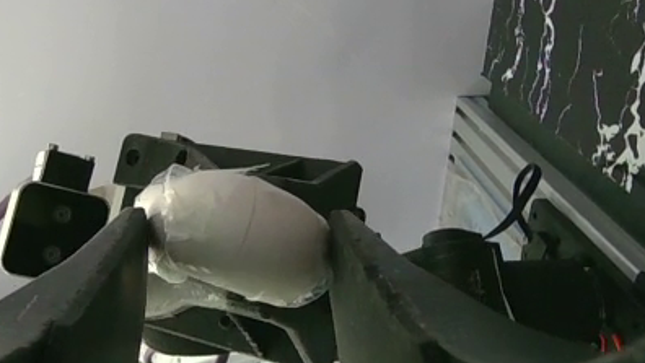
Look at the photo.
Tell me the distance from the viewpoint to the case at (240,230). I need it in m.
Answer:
0.139
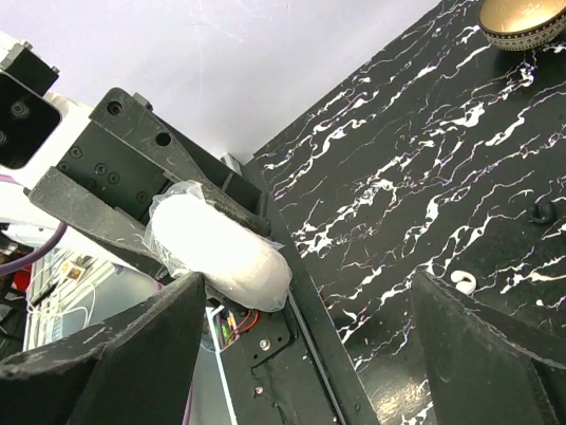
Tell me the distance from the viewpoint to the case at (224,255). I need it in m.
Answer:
0.148
